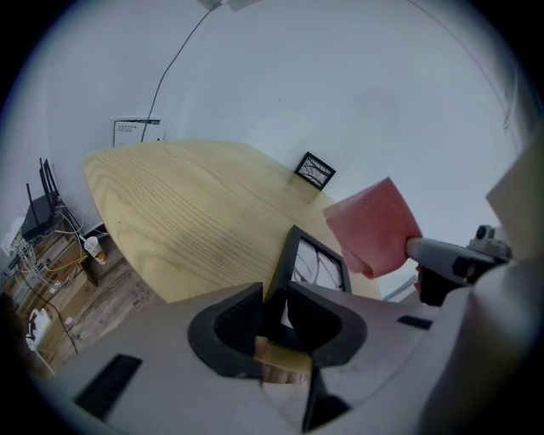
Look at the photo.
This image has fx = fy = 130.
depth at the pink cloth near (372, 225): 129 mm
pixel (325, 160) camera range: 492 mm
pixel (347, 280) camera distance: 158 mm
